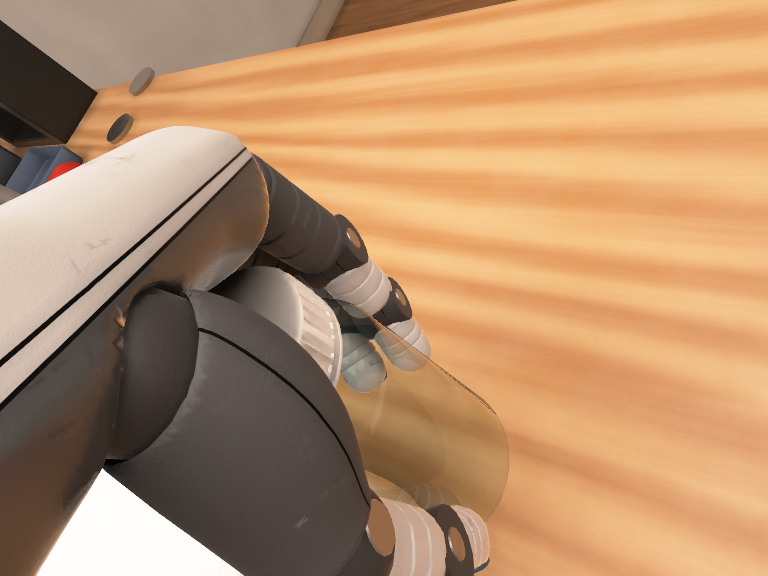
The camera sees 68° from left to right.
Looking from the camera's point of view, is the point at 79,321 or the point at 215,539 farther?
the point at 215,539

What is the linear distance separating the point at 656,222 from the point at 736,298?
2.72 inches

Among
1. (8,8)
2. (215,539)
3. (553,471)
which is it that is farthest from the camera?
(8,8)

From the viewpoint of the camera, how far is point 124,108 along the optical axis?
983 millimetres

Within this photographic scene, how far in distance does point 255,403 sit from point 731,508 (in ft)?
0.892

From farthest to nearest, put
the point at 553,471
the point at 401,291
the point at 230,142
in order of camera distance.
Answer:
the point at 553,471, the point at 401,291, the point at 230,142

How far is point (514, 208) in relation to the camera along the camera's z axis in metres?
0.428

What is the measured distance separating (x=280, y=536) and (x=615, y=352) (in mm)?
278

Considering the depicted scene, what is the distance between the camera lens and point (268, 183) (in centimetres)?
17.7

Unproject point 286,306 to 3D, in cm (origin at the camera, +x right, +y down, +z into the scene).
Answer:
(-2.7, 0.5, 15.8)

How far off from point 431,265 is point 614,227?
0.137 meters

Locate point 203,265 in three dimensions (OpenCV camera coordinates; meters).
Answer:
(-0.039, -0.005, 0.124)

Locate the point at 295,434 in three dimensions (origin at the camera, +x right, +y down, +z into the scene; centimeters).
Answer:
(-1.7, 2.8, 10.8)

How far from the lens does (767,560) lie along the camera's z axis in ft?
0.857

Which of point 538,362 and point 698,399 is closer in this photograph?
point 698,399

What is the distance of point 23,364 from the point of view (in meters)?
0.078

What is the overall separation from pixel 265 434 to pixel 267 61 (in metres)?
0.745

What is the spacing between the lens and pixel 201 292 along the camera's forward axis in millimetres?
111

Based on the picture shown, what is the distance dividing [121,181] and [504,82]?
0.439 m

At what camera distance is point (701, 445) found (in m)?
0.295

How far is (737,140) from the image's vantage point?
0.356 m

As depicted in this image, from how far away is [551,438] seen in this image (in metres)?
0.339

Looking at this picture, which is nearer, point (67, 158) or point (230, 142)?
point (230, 142)
